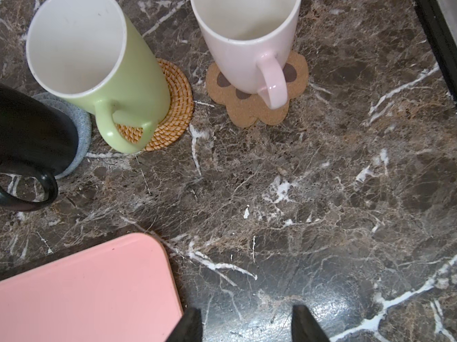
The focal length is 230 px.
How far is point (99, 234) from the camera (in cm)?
27.6
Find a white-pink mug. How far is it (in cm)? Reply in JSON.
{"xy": [257, 43], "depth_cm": 16.0}
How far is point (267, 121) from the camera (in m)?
0.263
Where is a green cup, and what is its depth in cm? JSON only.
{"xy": [91, 60], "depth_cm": 22.0}
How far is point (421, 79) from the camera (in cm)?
25.5
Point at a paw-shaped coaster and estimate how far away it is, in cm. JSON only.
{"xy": [246, 107], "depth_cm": 26.4}
